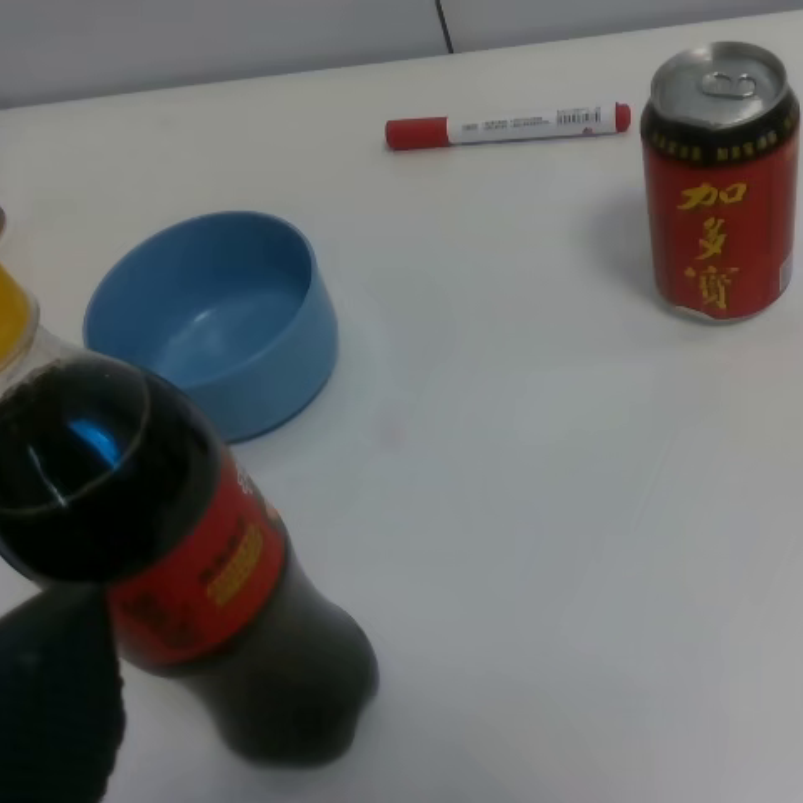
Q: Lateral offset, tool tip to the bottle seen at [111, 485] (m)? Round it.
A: 0.10m to the left, approximately.
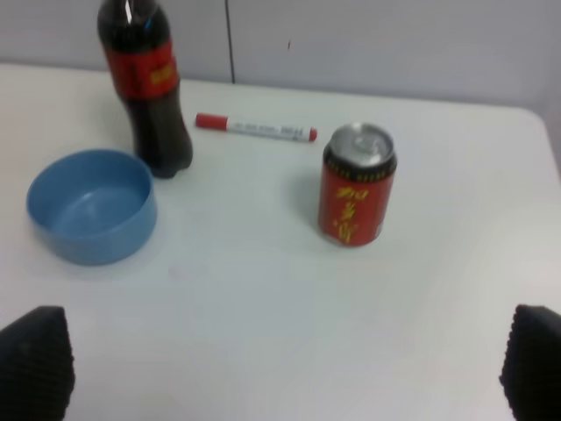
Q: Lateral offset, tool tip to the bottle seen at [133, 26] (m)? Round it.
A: 0.11m to the left, approximately.
